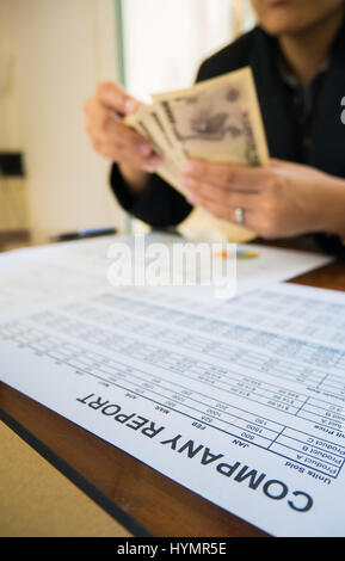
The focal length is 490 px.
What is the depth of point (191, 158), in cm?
41.0
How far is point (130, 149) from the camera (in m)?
0.447
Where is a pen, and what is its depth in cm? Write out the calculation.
Position in the image: (85, 234)
Edges: (54, 239), (116, 230)
Apparent size = √((116 - 54)² + (239 - 230)²) = 63 px
Actual size ≈ 6.7 cm
Depth = focal length · actual size / apparent size = 490 · 6.7 / 63 = 52.1 cm
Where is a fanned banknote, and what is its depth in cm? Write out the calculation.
Position in the image: (207, 131)
Edges: (191, 87), (247, 240)
Apparent size = √((247 - 191)² + (240 - 87)²) = 163 px
Actual size ≈ 12.3 cm
Depth = focal length · actual size / apparent size = 490 · 12.3 / 163 = 37.0 cm
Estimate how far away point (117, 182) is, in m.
0.545
